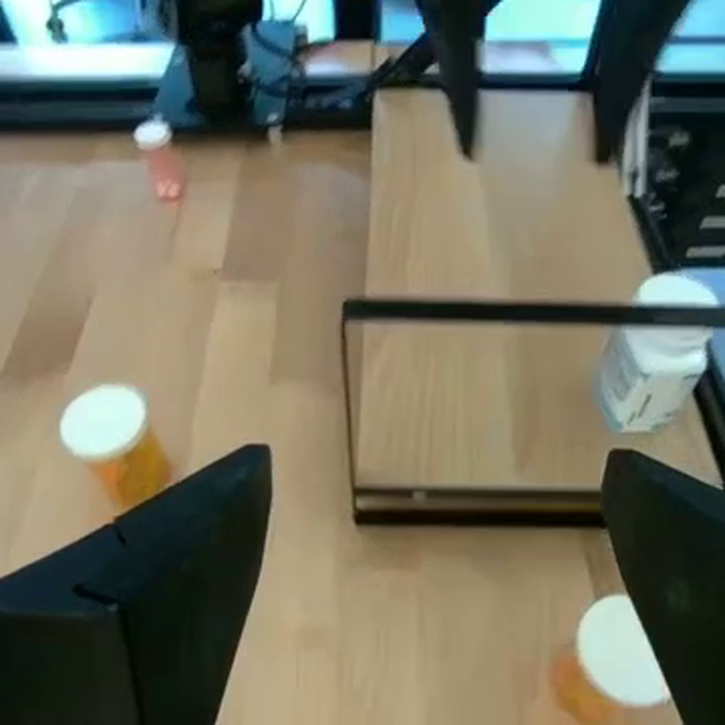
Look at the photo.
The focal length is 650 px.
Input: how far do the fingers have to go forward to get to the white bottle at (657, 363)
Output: Roughly 20.9 cm.
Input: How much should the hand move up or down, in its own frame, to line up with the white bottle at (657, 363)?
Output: Down 5.3 cm.
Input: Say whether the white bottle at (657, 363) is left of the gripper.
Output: No.
